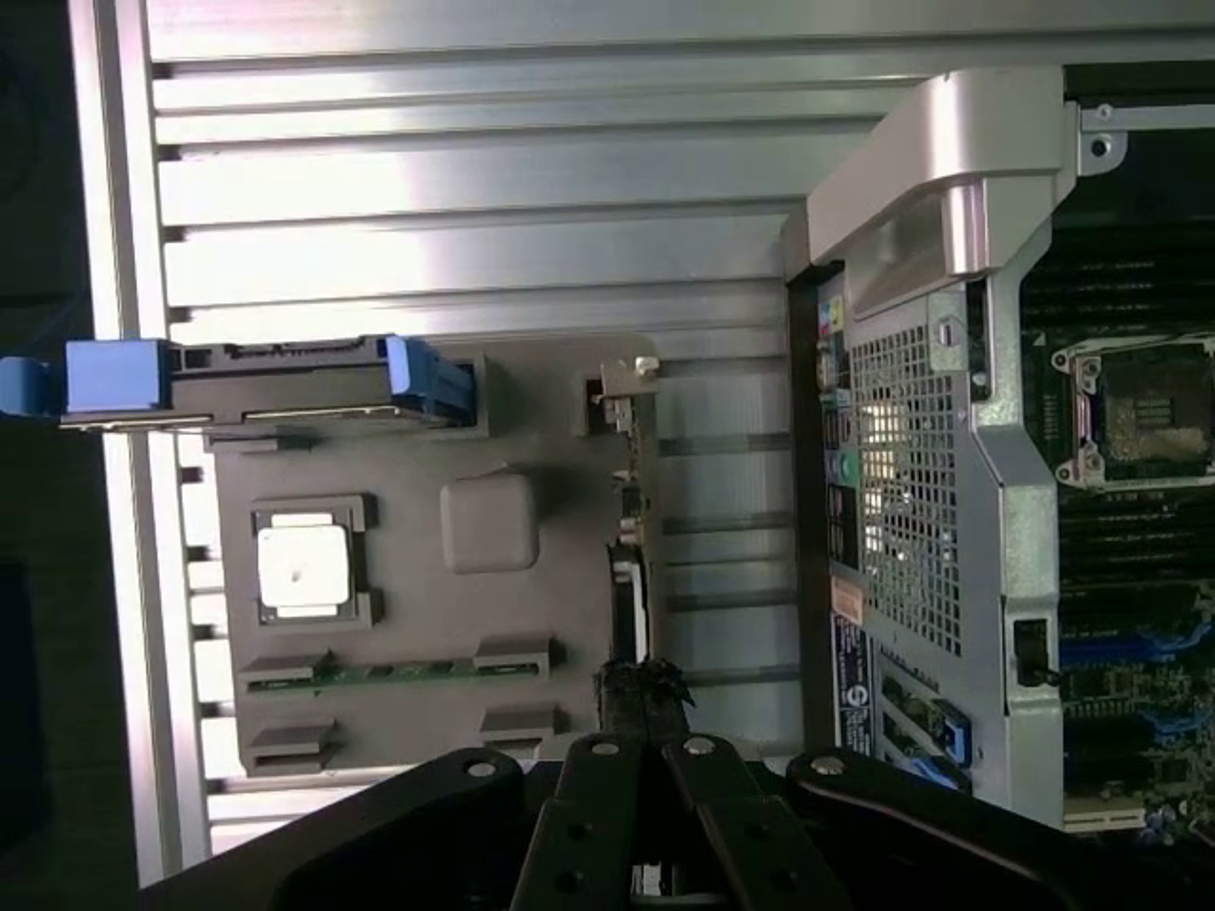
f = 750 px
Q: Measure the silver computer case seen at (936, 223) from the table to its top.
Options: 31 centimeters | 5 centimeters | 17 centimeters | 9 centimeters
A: 17 centimeters
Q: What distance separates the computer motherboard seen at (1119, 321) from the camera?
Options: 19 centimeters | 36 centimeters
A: 36 centimeters
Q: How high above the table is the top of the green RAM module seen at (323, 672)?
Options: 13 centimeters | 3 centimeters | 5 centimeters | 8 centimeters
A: 3 centimeters
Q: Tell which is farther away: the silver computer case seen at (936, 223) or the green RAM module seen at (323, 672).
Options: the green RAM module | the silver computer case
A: the green RAM module
